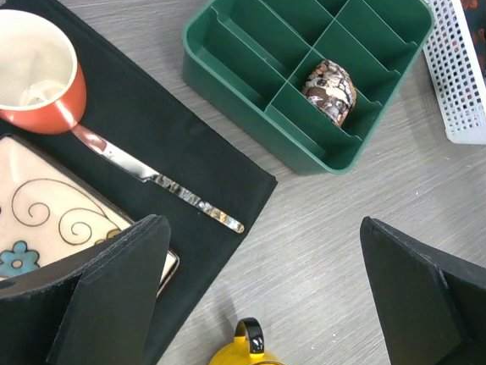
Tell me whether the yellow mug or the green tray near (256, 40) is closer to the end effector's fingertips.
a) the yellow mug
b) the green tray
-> a
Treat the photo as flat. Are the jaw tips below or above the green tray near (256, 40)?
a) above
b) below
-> b
